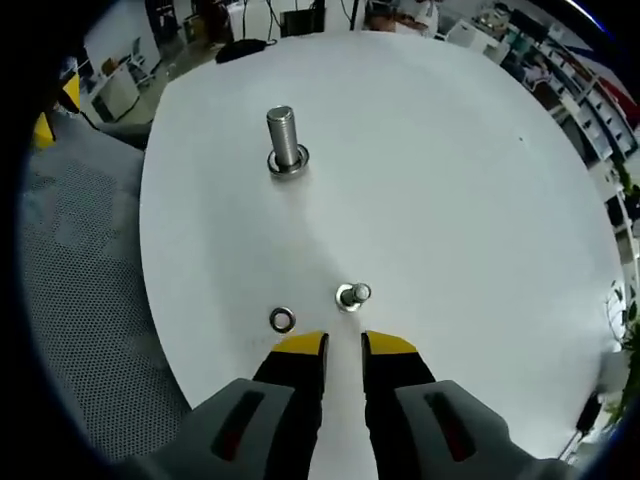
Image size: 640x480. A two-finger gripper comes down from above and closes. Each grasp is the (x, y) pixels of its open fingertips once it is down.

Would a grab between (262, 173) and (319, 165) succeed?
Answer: No

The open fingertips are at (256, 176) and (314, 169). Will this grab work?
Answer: No

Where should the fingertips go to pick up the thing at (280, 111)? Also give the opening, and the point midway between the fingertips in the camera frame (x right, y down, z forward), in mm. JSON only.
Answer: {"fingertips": [[252, 155], [315, 130]], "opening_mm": 55, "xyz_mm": [-40, -79, 152]}

